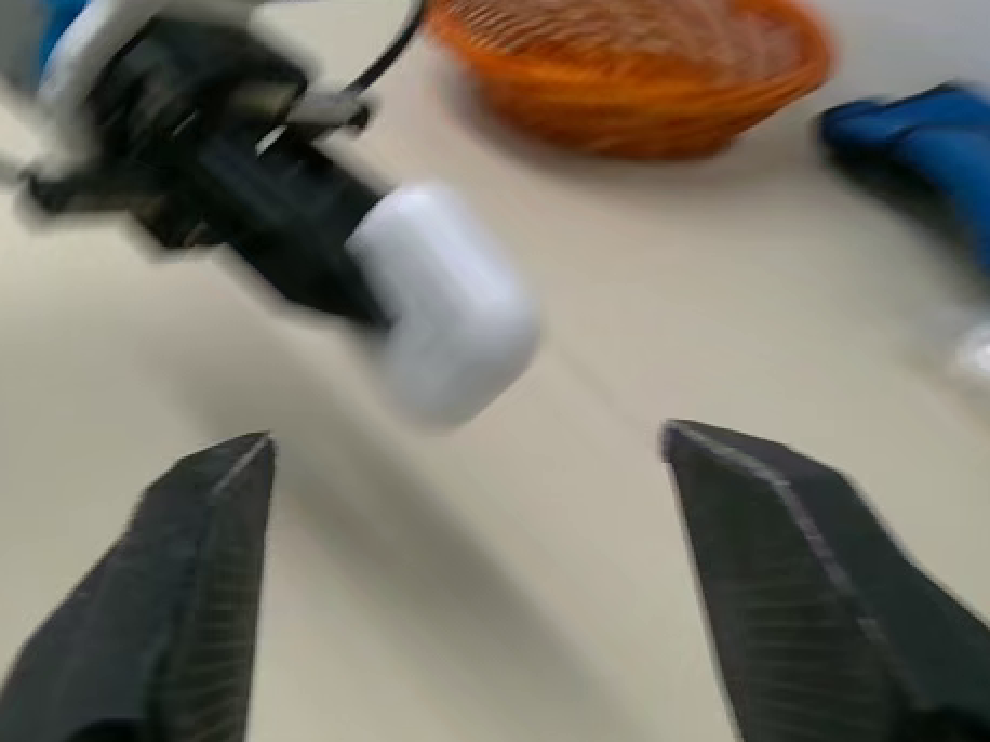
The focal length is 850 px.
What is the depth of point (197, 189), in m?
0.233
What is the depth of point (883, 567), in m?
0.067
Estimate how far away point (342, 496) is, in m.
0.320
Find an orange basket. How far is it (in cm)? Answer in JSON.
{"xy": [606, 48], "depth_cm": 65.7}
